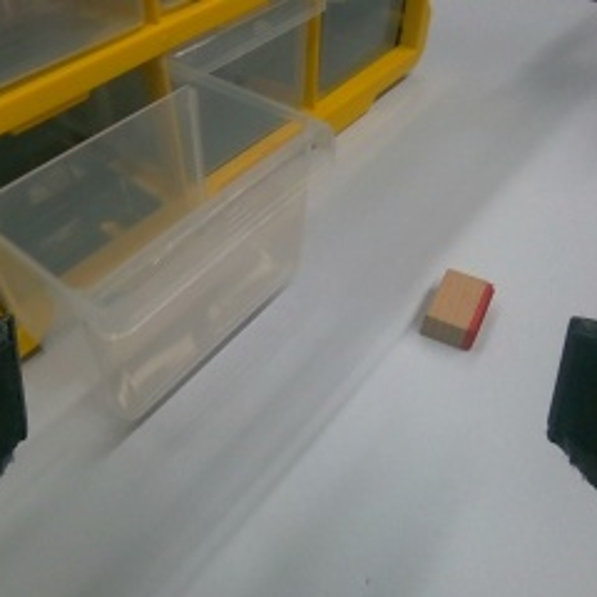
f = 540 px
Question: Let's figure out how wide the small wooden block located at x=453, y=319 is.
Answer: 2.3 centimetres

Question: What's the camera's distance to the small wooden block located at x=453, y=319?
1: 6.5 centimetres 2: 3.3 centimetres 3: 12.9 centimetres 4: 25.5 centimetres
Answer: 4

